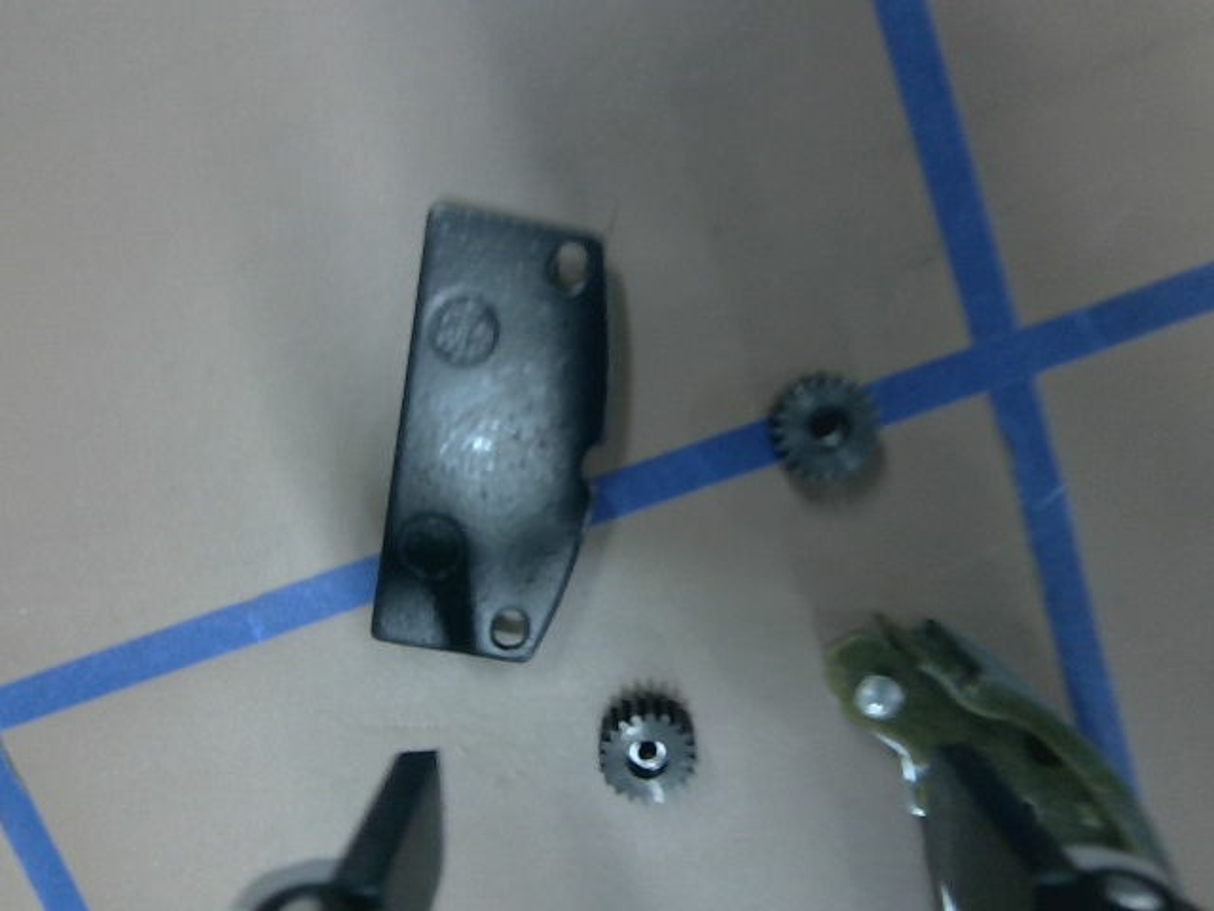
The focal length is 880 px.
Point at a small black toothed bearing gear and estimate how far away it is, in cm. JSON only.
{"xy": [824, 418], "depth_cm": 17.8}
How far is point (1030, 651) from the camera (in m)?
0.195
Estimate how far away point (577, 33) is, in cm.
17.2
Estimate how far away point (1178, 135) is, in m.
0.176
